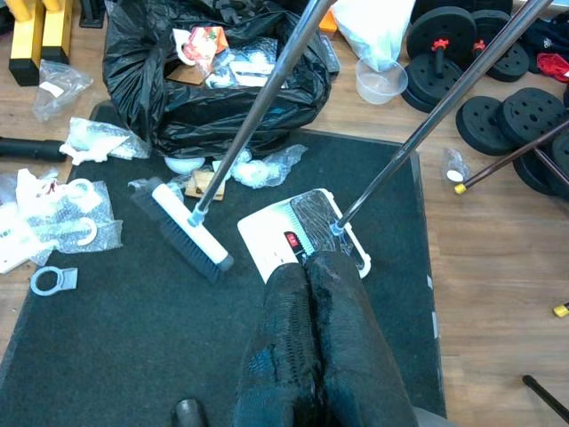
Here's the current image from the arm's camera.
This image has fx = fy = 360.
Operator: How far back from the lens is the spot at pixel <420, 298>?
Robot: Roughly 88.8 centimeters
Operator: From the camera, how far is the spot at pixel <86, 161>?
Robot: Roughly 87.7 centimeters
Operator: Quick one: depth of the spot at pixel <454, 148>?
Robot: Roughly 109.7 centimeters
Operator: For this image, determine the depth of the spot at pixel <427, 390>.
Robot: Roughly 81.0 centimeters
